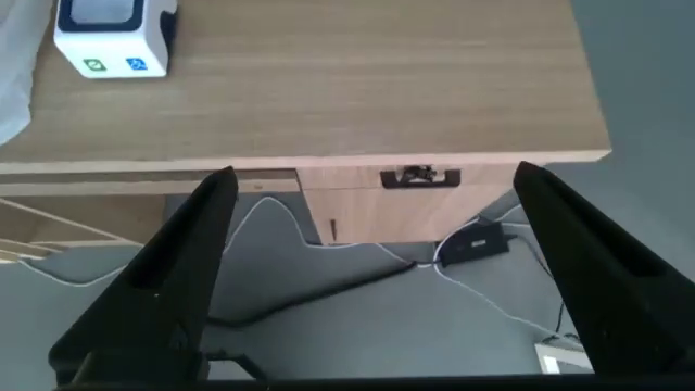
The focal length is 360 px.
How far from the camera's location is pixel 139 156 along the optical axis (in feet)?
1.13

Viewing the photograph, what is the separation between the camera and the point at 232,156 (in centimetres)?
34.9

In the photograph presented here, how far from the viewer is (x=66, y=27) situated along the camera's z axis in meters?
0.34
